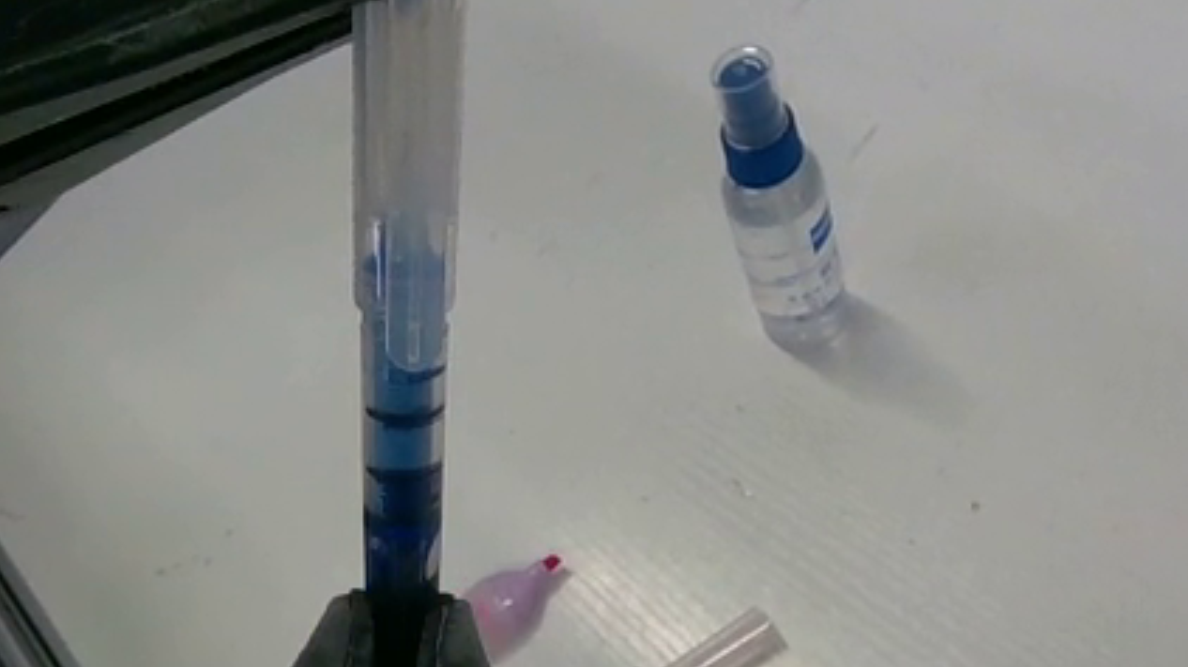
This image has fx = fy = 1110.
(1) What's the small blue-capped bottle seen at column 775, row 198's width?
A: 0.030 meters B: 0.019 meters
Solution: A
